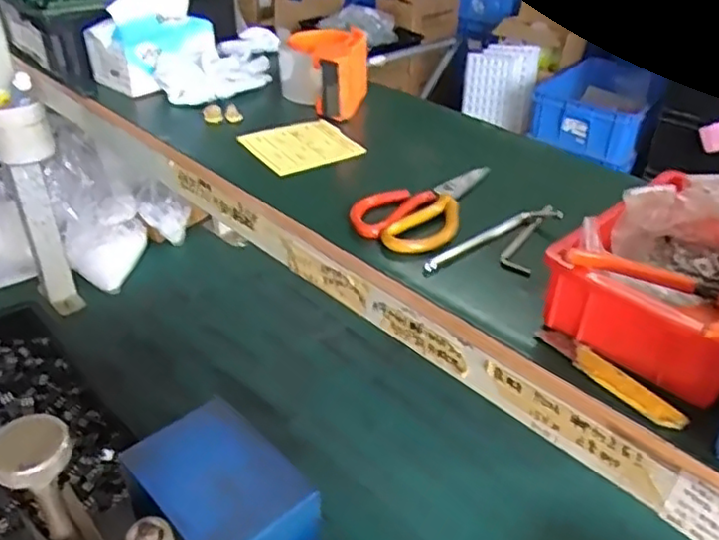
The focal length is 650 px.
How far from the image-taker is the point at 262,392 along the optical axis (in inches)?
42.21

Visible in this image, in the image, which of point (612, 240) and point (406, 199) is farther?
point (406, 199)

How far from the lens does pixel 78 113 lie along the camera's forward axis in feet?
3.57

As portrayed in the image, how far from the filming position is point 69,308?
1.19 m

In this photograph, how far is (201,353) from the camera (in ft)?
3.70

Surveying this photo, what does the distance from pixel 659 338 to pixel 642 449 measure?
0.07 m

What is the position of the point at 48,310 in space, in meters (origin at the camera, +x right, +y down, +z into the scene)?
(-0.536, 0.069, 1.120)

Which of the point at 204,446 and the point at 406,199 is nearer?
the point at 204,446

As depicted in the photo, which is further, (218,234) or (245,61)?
(218,234)

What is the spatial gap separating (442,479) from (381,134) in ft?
1.62

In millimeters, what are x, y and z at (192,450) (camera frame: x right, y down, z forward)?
(-132, 143, 515)

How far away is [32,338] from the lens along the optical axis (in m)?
1.09

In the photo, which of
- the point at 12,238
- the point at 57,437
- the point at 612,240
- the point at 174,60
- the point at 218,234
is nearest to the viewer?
the point at 57,437

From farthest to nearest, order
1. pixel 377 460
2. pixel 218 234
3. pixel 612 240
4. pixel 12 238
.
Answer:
pixel 218 234 > pixel 12 238 > pixel 377 460 > pixel 612 240

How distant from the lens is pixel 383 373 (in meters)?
1.11

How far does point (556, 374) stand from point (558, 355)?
0.01 metres

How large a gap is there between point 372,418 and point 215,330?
0.35 meters

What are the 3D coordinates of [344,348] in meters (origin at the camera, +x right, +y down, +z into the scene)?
(-0.028, 0.141, 1.164)

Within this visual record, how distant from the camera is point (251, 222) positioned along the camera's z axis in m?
0.64

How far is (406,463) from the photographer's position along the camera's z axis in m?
0.95

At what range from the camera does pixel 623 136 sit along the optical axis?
2616mm

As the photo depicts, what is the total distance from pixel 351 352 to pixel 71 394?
457 mm

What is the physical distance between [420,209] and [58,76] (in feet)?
2.03
